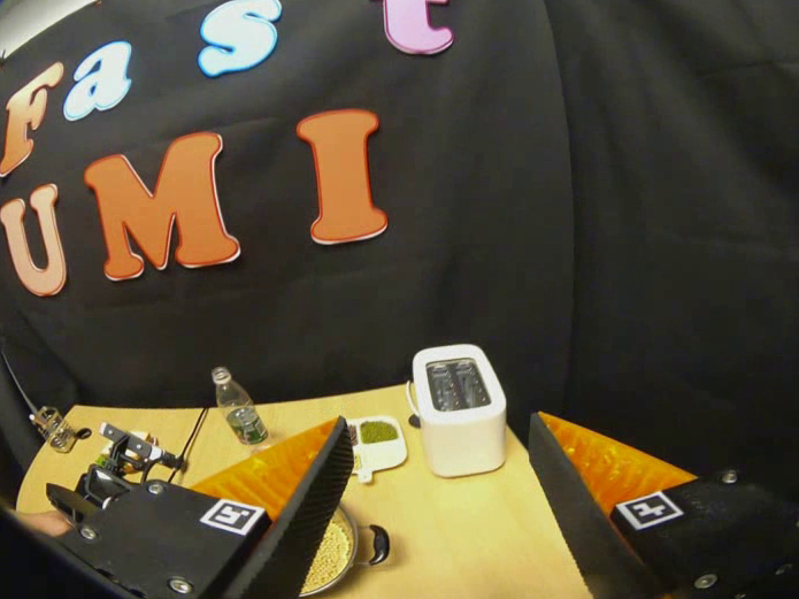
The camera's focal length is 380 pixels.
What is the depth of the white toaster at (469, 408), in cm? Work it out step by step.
Actual size ≈ 11.1 cm
Endpoints: (417, 416), (505, 403)
Apparent size = √((505 - 417)² + (416 - 403)²) = 89 px
Distance from the camera = focal length · actual size / apparent size = 380 · 11.1 / 89 = 47.4 cm
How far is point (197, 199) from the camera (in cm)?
61.7
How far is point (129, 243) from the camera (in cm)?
60.8
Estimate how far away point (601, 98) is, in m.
0.64
